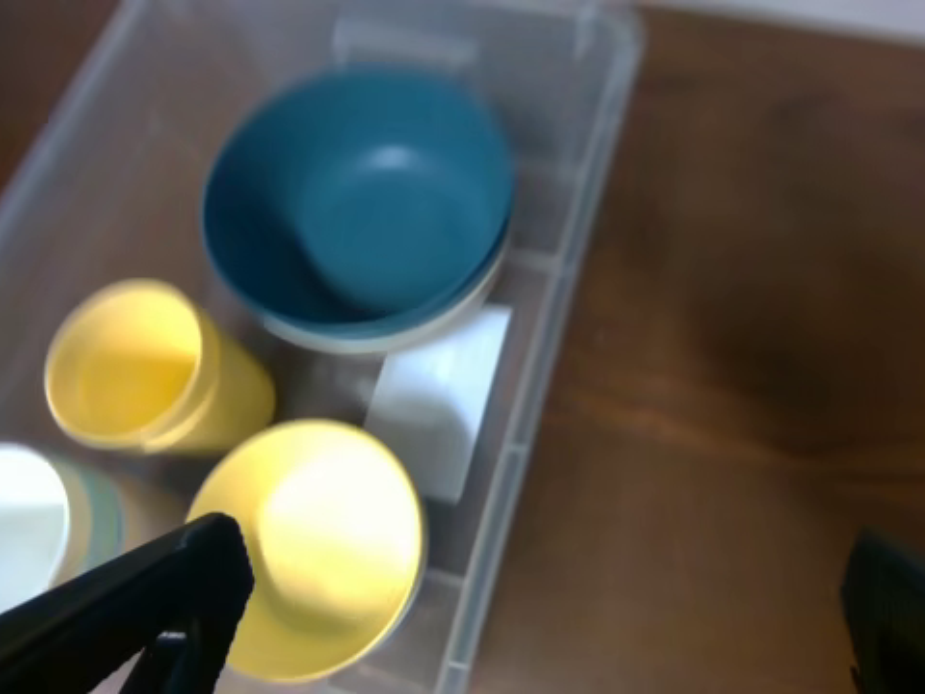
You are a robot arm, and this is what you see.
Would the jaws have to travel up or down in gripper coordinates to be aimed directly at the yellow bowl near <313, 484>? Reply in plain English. To aim directly at the yellow bowl near <313, 484>, the end effector must shift, in its own frame, down.
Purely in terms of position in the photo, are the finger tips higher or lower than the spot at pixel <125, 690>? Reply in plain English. The finger tips are higher in the photo.
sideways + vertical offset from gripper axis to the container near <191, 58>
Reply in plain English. The in-plane displacement between the gripper axis and the container near <191, 58> amounts to 199 mm to the left and 73 mm up.
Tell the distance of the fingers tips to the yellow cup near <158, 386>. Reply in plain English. The yellow cup near <158, 386> sits 306 mm from the gripper's fingertips.
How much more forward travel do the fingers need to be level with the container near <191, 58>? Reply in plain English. For the fingertips to be even with the container near <191, 58>, the arm must advance 318 mm.
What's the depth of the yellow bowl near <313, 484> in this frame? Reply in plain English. The photo places the yellow bowl near <313, 484> at a depth of 346 mm.
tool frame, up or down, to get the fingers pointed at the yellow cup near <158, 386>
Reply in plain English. In the end effector's frame, the vertical direction toward the yellow cup near <158, 386> is down.
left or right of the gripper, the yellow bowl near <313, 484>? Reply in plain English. Measured against the claw, the yellow bowl near <313, 484> lies left.
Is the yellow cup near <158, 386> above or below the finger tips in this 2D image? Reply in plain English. The yellow cup near <158, 386> appears above the finger tips in the 2D image.
